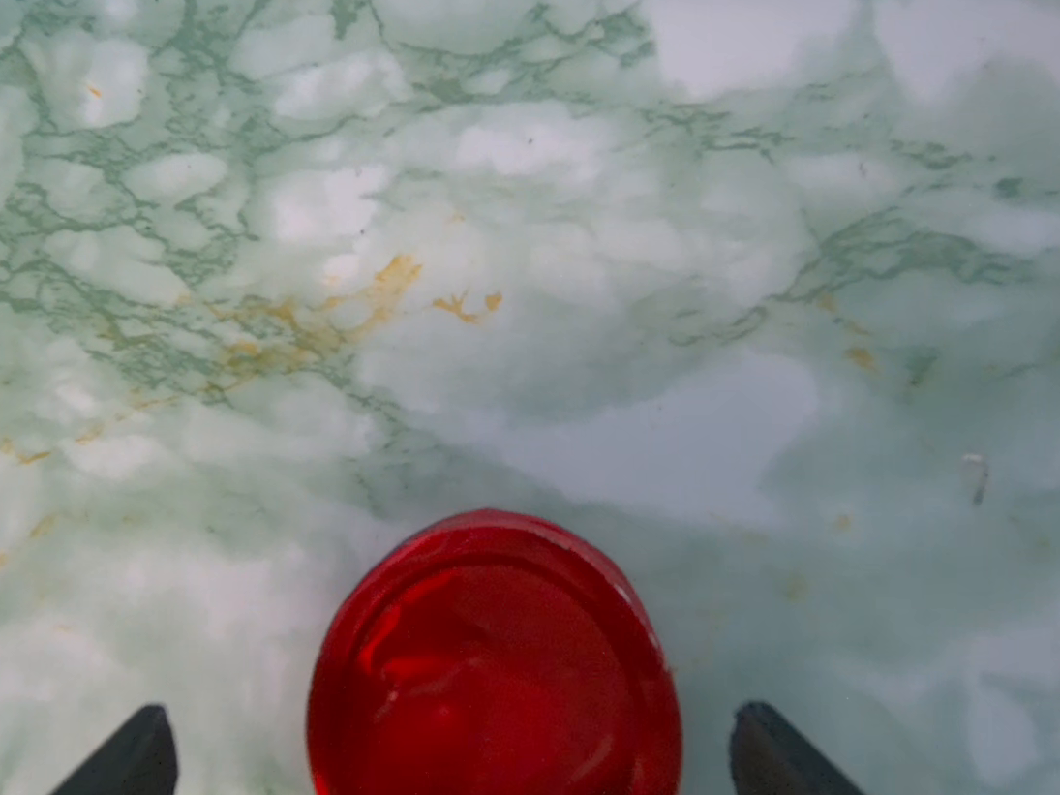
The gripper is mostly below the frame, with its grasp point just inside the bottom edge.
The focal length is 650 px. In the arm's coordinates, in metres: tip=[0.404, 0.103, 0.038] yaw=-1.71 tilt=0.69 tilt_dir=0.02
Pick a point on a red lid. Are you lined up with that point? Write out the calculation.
Red lid: pixel (493, 696)
Spot straight below the gripper: (442, 736)
Offset right in the picture ≈ 0.008 m
Offset up in the picture ≈ 0.006 m
Picture right, in the arm's axes = (cos(yaw), sin(yaw)) = (cos(-1.71), sin(-1.71)) = (-0.139, -0.990)
Picture up, in the arm's axes = (-sin(yaw), cos(yaw)) = (0.990, -0.139)
Move = offset right · picture right + offset up · picture up = 0.008 · (-0.139, -0.990) + 0.006 · (0.990, -0.139) = (0.005, -0.009) m
Goal = tip + move = (0.404, 0.103) + (0.005, -0.009) = (0.409, 0.094) m
Distance to move = √(0.005² + (-0.009)²) = 0.010 m
Lined up (within 0.02 m)? 0.010 < 0.02, so yes
